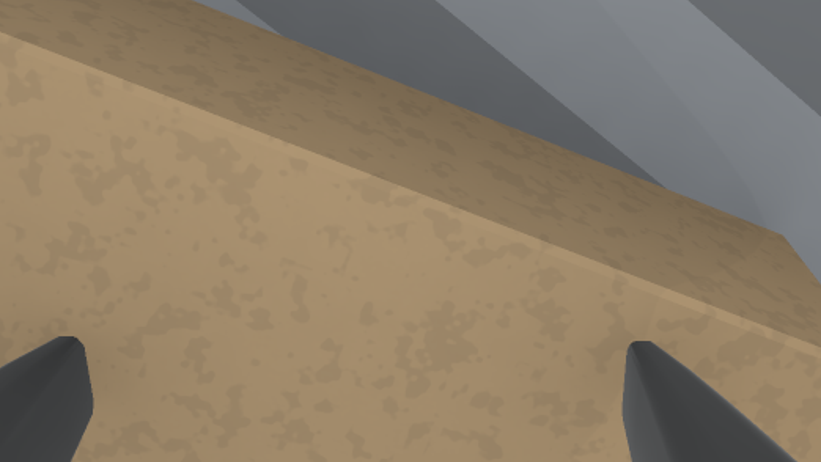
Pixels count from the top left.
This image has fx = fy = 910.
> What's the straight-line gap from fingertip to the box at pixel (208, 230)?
0.021 meters
